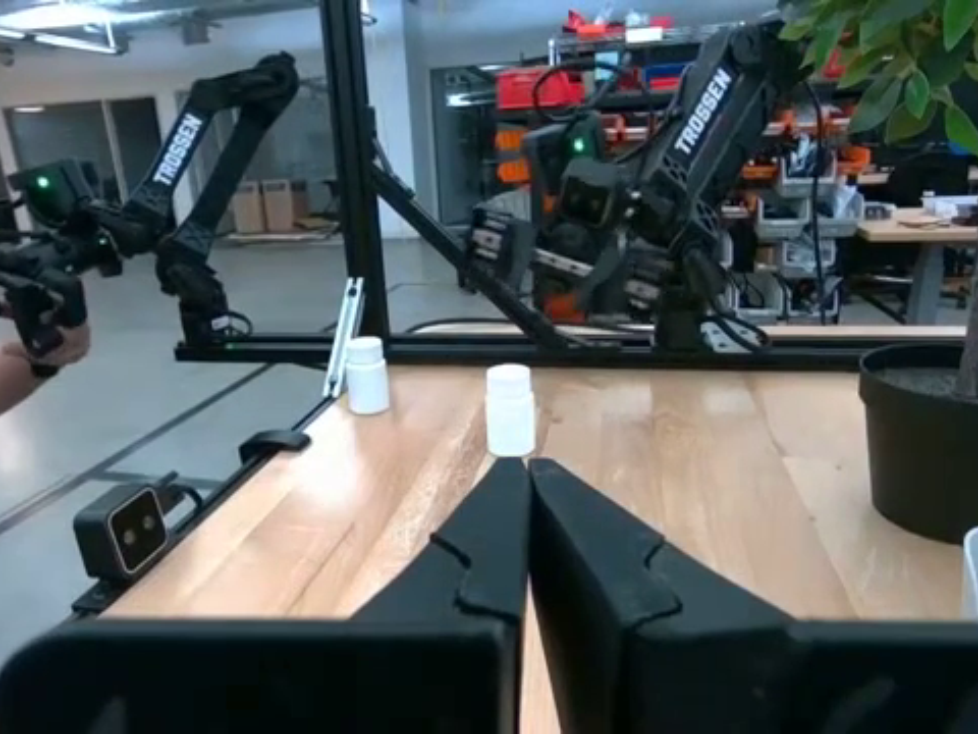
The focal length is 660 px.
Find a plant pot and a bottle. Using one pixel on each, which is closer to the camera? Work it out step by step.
Plant pot: pixel (968, 457), depth: about 36.4 cm
Bottle: pixel (365, 365), depth: about 63.2 cm
Depths: 36.4 < 63.2
Closer: plant pot
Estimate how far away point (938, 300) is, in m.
2.13
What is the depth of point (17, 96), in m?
4.44
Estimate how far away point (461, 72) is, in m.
4.29
